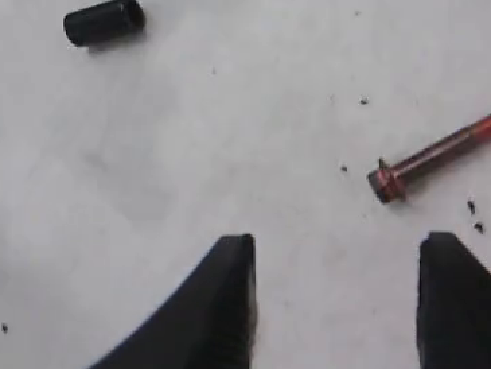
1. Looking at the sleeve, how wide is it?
The sleeve: about 0.7in.
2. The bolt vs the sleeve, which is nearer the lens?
The bolt is in front.
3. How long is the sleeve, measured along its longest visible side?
1.5in or so.
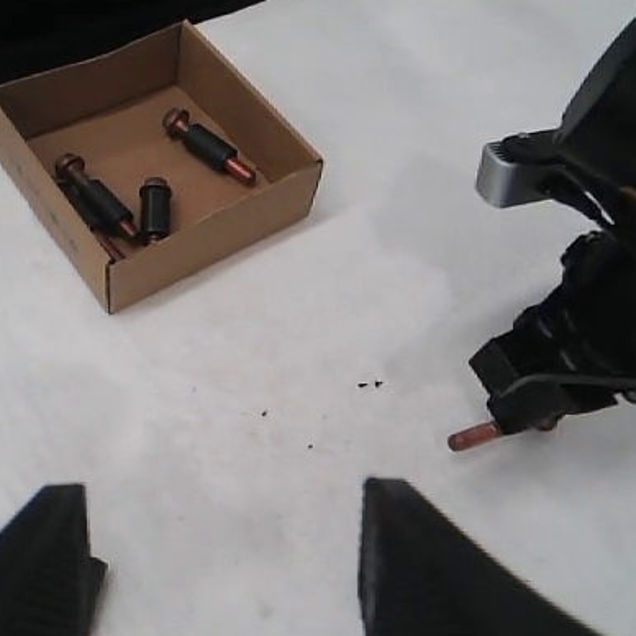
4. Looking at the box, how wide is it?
The box: about 6.2in.
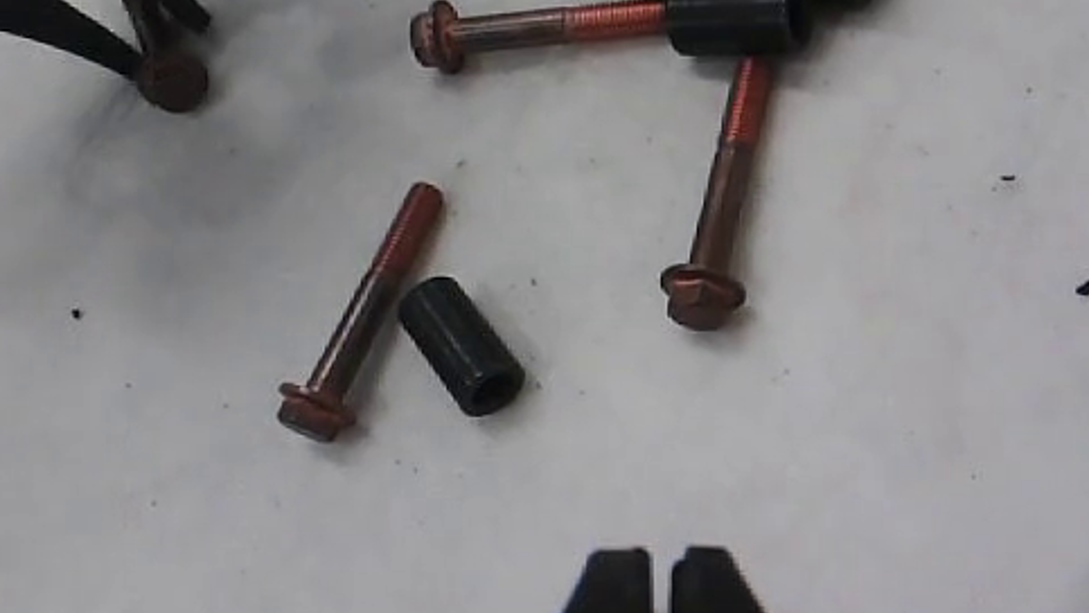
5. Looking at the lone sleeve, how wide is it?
The lone sleeve: about 0.7in.
